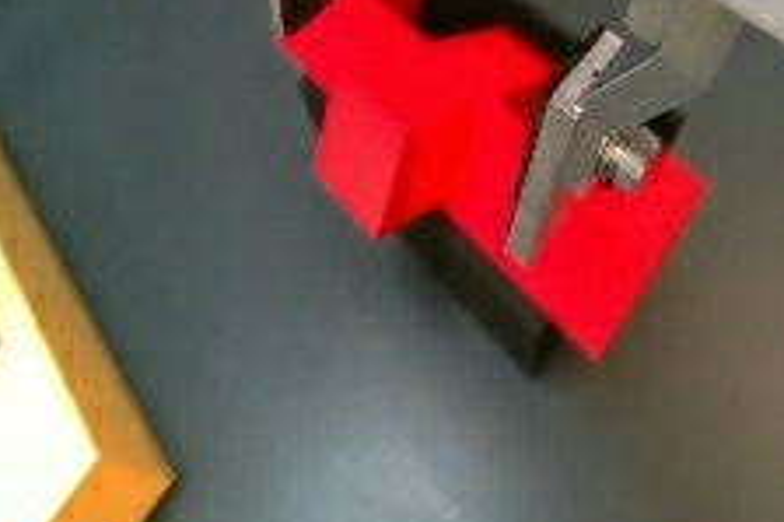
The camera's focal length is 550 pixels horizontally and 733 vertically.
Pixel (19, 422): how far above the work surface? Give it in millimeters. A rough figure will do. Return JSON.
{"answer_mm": 54}
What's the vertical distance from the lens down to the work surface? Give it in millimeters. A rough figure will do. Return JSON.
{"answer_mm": 224}
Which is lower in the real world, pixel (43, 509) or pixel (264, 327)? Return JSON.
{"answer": "pixel (264, 327)"}
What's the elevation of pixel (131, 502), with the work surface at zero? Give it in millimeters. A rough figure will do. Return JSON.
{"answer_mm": 21}
